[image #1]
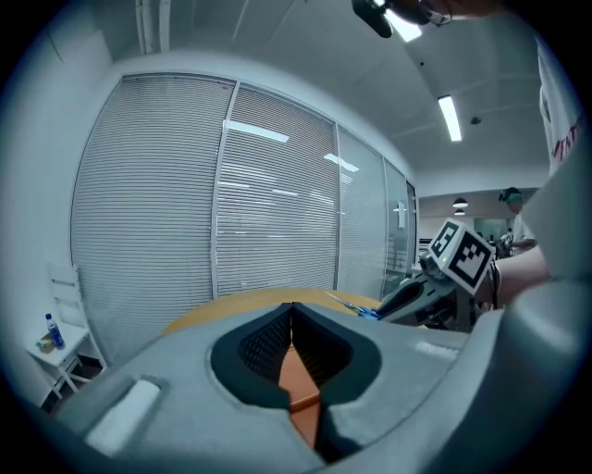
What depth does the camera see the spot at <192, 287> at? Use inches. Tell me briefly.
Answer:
Looks like 29.1 inches.
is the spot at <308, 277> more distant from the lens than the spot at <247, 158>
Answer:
Yep
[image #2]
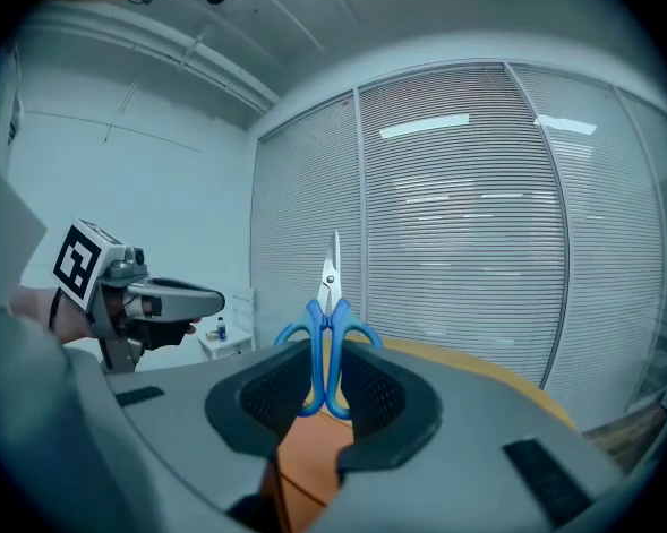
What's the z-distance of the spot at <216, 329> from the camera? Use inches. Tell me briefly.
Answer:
I'd say 58.1 inches.
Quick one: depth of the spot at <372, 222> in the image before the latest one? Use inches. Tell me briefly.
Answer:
Maybe 67.2 inches.
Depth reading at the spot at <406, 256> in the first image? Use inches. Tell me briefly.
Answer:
I'd say 99.7 inches.
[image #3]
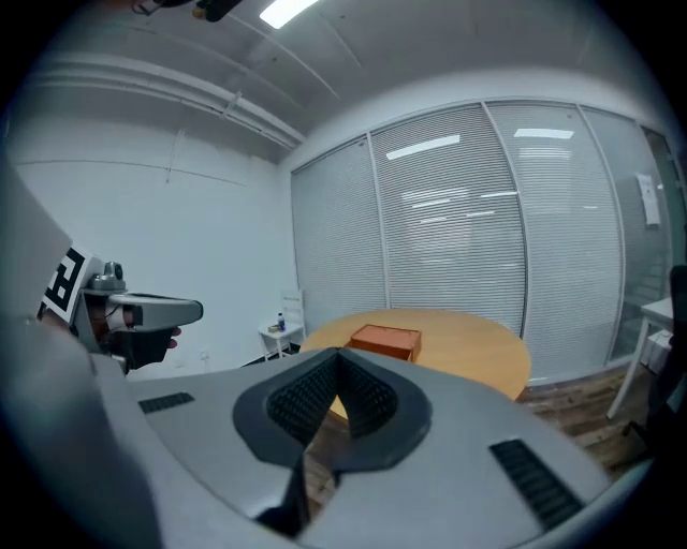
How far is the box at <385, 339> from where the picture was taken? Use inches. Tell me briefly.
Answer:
The box at <385, 339> sits about 22.8 inches away.
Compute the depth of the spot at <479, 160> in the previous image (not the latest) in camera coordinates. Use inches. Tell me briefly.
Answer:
Its depth is about 24.4 inches.
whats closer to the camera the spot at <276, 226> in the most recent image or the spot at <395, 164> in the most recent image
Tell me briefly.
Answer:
Closer: the spot at <395, 164> in the most recent image
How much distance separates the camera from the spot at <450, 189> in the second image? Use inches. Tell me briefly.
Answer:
28.1 inches, roughly.
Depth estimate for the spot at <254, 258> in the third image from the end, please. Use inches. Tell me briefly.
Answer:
Somewhere near 37.3 inches.
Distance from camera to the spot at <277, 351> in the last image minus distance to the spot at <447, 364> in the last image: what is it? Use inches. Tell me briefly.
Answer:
The spot at <277, 351> in the last image is 58.9 inches farther back.
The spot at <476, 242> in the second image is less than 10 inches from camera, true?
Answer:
Nope
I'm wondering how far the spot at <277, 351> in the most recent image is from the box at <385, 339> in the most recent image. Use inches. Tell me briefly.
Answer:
They're about 74.5 inches apart.
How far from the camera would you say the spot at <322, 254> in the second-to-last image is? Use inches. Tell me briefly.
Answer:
The depth is 43.8 inches.
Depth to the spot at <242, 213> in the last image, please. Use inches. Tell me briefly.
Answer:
Looks like 65.0 inches.
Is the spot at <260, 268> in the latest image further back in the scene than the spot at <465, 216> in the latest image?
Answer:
Yep
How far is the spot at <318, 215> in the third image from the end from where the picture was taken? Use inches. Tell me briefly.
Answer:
I'd estimate 48.5 inches.
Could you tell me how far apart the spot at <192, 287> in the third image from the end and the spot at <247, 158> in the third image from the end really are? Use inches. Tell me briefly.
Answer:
approx 37.1 inches
